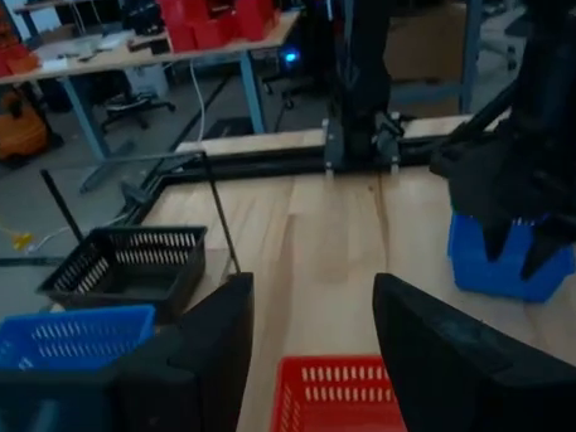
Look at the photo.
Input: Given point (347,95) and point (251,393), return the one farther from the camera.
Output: Point (347,95).
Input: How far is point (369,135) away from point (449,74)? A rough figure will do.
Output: Approximately 194 cm.
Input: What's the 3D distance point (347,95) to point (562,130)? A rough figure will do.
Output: Approximately 36 cm.
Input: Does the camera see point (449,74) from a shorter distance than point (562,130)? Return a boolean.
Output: False
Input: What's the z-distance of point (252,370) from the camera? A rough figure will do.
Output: Approximately 42 cm.
